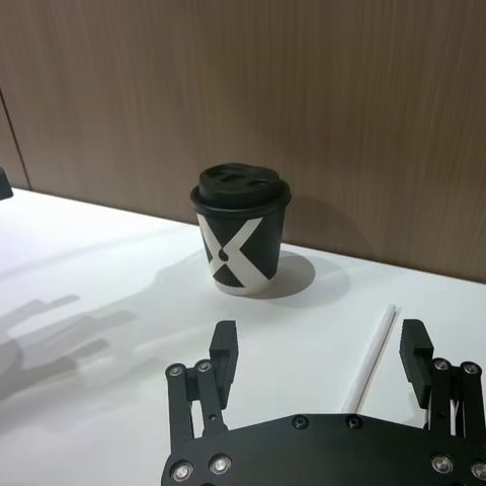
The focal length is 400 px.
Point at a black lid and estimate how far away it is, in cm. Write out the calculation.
Pixel: (228, 186)
Opposite edges: (197, 186), (287, 186)
Size in the image = 287 - 197 = 90 px
Physical size ≈ 7.8 cm
Distance from the camera = focal length × physical size / size in the image = 400 × 7.8 / 90 = 34.7 cm
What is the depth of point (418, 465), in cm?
10.0
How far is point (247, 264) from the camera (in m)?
0.361
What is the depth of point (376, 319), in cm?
35.8
